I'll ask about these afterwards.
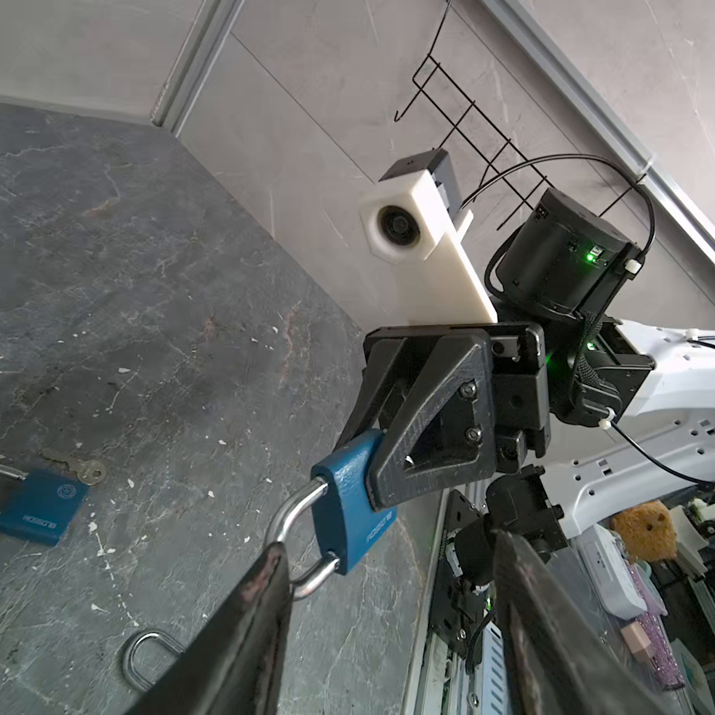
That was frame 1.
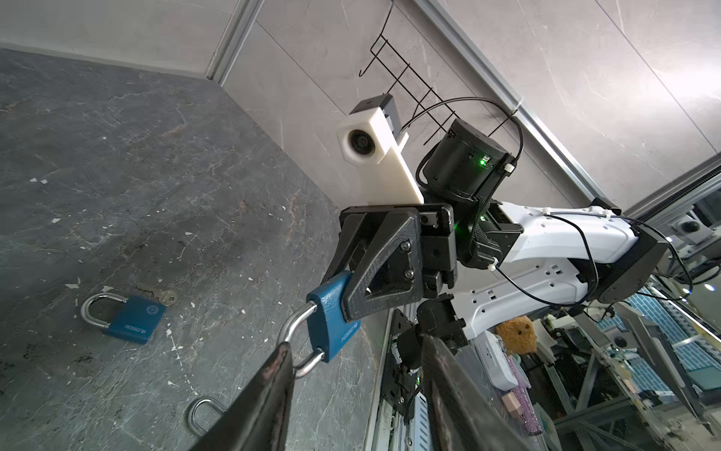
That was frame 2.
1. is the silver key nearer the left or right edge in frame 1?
left
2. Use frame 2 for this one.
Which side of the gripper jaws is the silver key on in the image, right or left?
left
